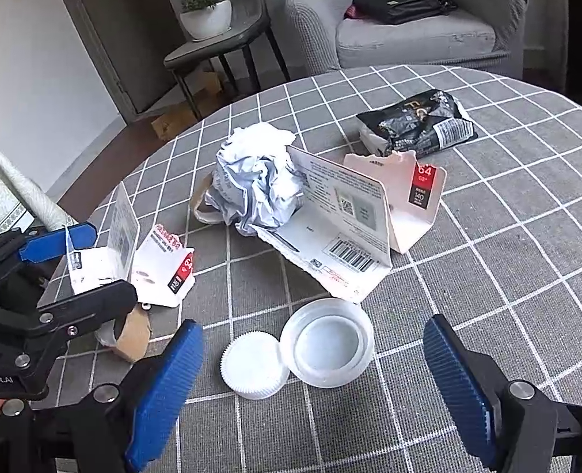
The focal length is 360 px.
**Which is farther out, point (71, 154) or point (529, 239)? Tell me briefly.**
Point (71, 154) is farther.

**please estimate depth for the small white tub at (328, 347)
Tell me briefly.**
147 mm or so.

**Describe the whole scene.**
A gripper reaches over a table covered with a grey cloth with white grid lines. On it are two round white items, opened card packaging, a crumpled pale ball and a shiny black packet. Behind the table are a dark chair with a potted plant on it and a grey armchair.

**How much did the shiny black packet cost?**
Can't tell from the photo

**does point (136, 189) sit closer to the lens than point (395, 56) does**
yes

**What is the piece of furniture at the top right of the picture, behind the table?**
A grey armchair

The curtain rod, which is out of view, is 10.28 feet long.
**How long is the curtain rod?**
The curtain rod is 10.28 feet long.

